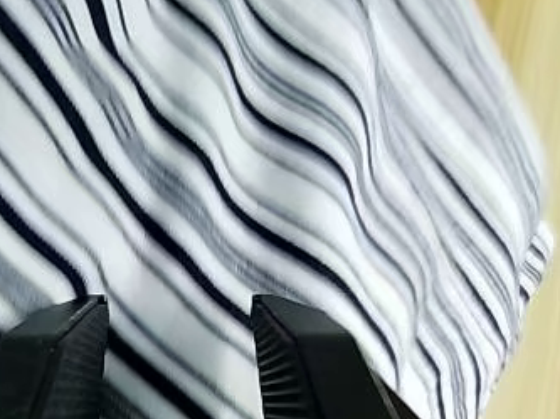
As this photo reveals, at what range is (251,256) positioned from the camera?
0.12 m

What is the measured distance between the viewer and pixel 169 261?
10.8 centimetres

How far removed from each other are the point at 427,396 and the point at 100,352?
0.386 ft

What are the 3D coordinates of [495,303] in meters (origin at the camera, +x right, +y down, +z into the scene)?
(0.080, 0.036, 0.207)

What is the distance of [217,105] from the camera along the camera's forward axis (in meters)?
0.12

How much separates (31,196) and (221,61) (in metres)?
0.06

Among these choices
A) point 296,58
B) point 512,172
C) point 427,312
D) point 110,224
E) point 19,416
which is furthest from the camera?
point 512,172

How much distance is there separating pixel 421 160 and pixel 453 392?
7.9 cm

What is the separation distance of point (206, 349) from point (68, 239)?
0.04 metres

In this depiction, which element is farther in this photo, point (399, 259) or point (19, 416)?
point (399, 259)

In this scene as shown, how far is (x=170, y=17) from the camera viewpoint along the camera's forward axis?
0.387ft

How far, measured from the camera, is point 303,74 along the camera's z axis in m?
0.14

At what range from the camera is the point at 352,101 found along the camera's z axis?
15.2 centimetres

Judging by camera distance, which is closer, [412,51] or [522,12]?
[412,51]

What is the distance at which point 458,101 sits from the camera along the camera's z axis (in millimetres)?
207

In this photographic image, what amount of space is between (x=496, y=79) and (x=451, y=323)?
105mm

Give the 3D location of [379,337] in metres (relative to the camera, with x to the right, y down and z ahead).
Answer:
(0.028, 0.037, 0.151)

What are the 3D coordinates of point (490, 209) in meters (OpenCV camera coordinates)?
(0.078, 0.001, 0.213)

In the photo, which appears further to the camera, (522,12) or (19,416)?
(522,12)

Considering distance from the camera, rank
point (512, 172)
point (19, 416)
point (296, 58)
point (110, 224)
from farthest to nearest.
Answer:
point (512, 172) → point (296, 58) → point (110, 224) → point (19, 416)

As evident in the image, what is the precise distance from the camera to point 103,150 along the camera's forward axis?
0.10 m

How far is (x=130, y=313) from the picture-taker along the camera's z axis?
100 mm

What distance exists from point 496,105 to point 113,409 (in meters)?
0.20
